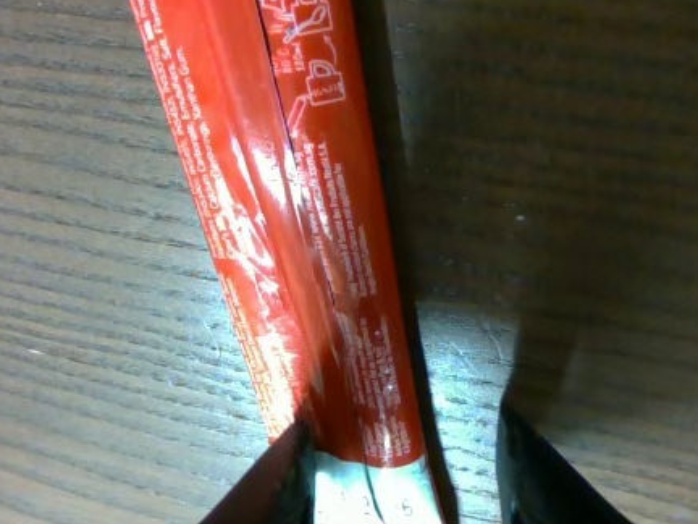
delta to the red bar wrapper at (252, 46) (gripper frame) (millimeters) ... 18 left, 69 up, 3 forward
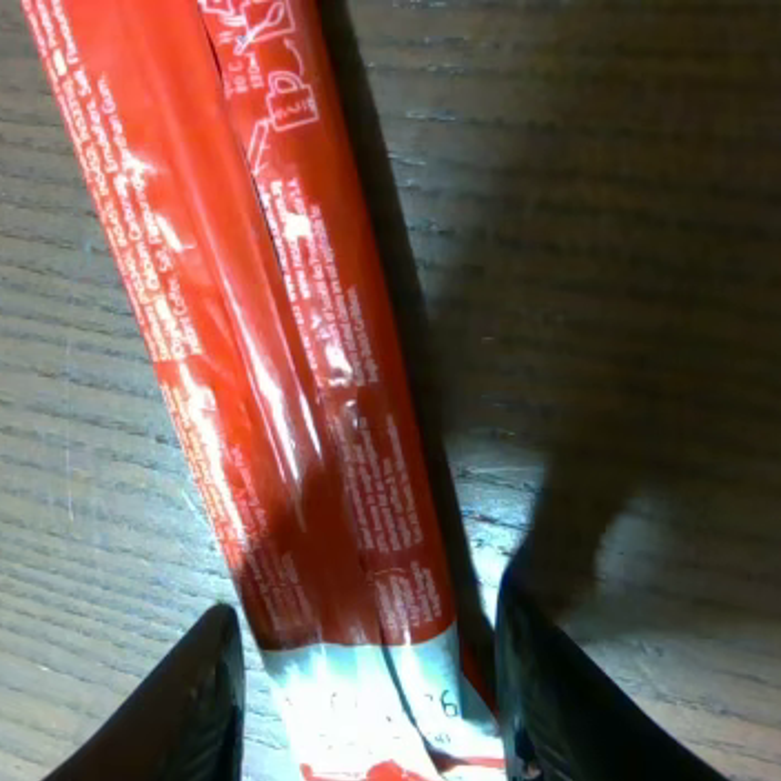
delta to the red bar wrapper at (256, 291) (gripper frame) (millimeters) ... 10 left, 49 up, 4 forward
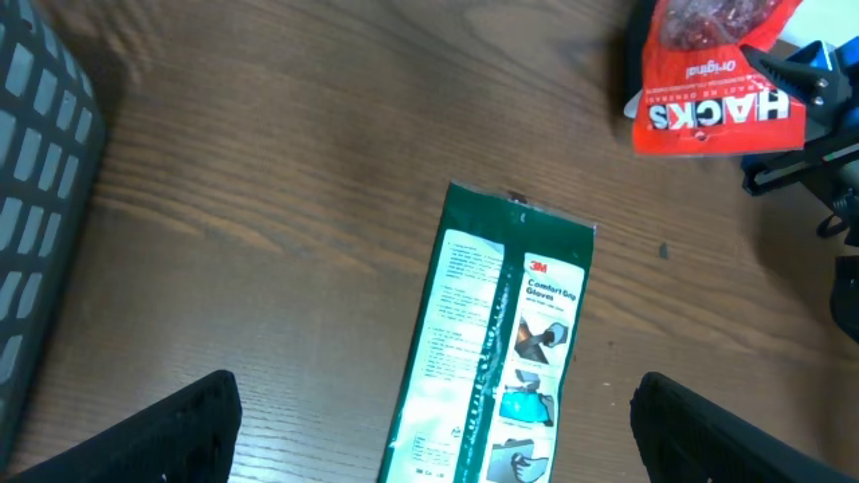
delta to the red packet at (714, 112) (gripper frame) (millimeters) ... 209 right, 18 up, 260 forward
